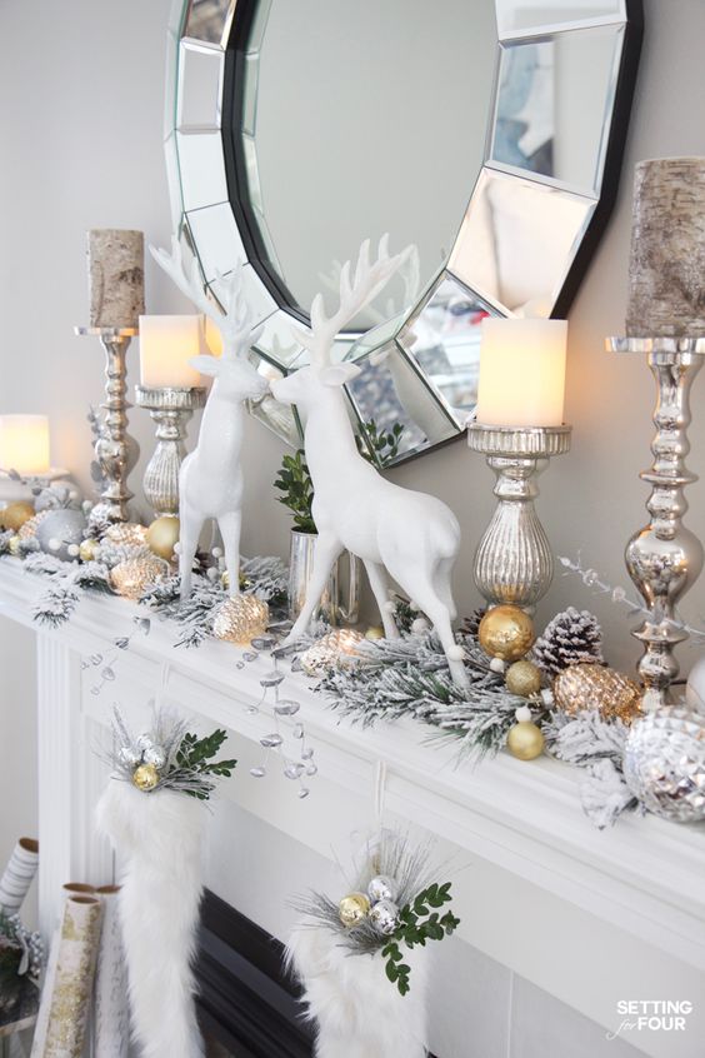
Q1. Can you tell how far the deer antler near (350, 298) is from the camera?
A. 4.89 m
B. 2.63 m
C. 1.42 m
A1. C

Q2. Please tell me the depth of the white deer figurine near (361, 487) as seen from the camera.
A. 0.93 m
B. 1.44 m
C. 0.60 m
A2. B

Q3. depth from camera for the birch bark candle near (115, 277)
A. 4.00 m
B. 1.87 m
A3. B

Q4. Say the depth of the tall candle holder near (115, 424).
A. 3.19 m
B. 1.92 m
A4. B

